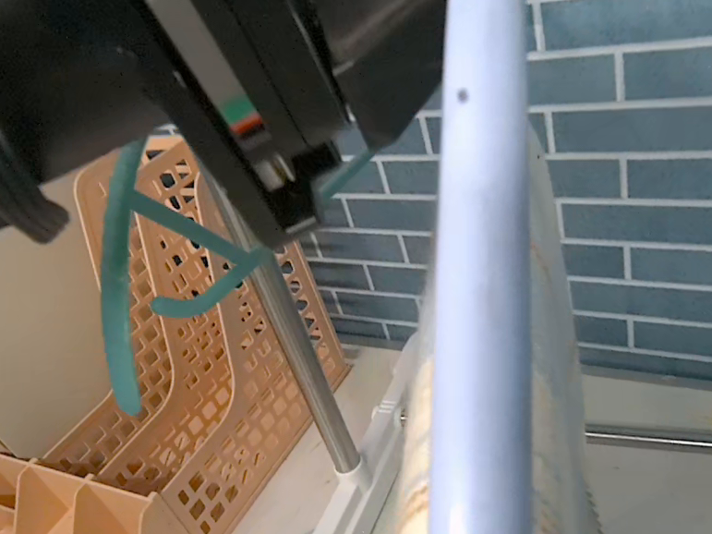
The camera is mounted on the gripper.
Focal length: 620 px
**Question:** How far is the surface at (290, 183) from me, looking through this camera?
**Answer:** ~13.5 centimeters

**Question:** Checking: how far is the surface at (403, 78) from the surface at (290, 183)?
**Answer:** ~3.1 centimeters

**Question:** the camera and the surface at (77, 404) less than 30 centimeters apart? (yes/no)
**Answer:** no

